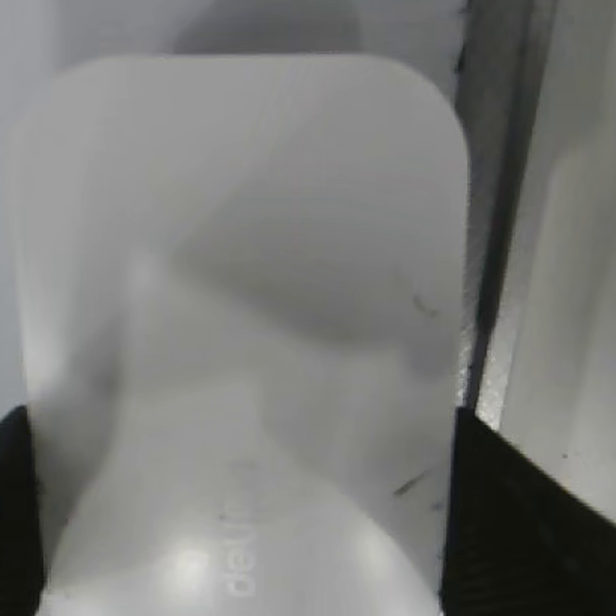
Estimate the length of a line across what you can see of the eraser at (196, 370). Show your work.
Physical span ≈ 6.0 cm
Endpoints: (26, 370), (457, 370)
Span in the image = 457 − 26 = 431 px
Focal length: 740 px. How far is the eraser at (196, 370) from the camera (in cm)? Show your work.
Distance = focal length × physical span ÷ span in the image = 740 × 6.0 ÷ 431 = 10.3 cm
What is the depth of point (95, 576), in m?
0.110
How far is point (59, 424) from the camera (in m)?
0.105
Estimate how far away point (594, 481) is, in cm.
16.5
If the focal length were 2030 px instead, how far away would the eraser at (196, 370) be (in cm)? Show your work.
Distance = focal length × physical span ÷ span in the image = 2030 × 6.0 ÷ 431 = 28.3 cm
